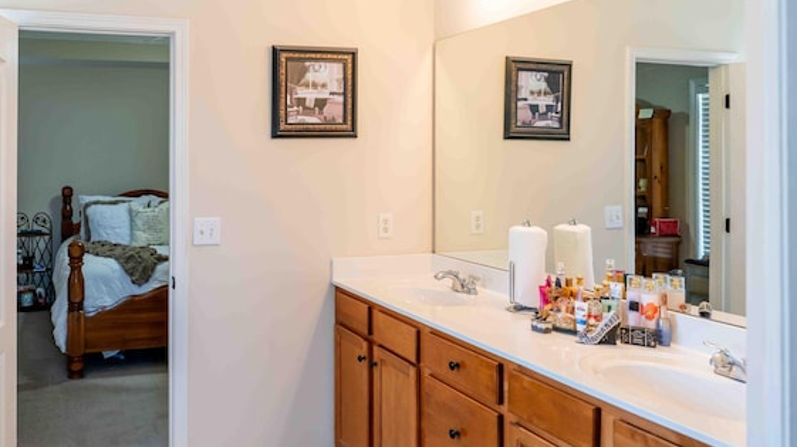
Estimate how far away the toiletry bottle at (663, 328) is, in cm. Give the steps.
Edge pixels: (664, 305), (664, 346)
Real size: about 11.7 cm
Apparent size = 346 - 305 = 41 px
Focal length: about 720 px
Distance = focal length * real size / apparent size = 720 * 11.7 / 41 = 205.5 cm
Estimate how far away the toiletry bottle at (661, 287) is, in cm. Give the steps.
Edge pixels: (660, 272), (663, 305)
Real size: about 9.7 cm
Apparent size = sqrt((663 - 660)^2 + (305 - 272)^2) = 33 px
Distance = focal length * real size / apparent size = 720 * 9.7 / 33 = 211.6 cm
